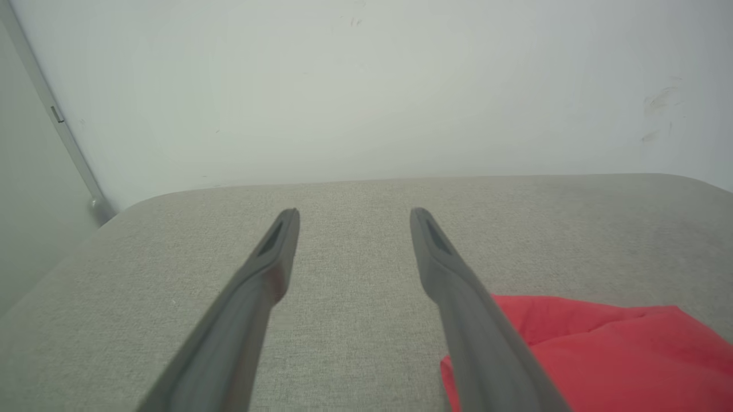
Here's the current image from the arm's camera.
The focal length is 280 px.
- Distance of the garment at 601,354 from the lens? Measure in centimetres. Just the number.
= 19.3
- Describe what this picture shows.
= Two gray gripper fingers reach over a gray fabric-like surface with a red cloth lying at the lower right and a plain white wall behind.
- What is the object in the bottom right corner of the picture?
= It is a piece of red cloth, possibly a garment.
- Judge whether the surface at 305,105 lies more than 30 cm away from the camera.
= yes
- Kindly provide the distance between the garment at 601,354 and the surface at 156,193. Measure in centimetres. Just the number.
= 88.4
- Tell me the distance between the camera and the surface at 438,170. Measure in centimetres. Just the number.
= 70.1
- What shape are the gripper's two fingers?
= Long and narrow, with rounded tips
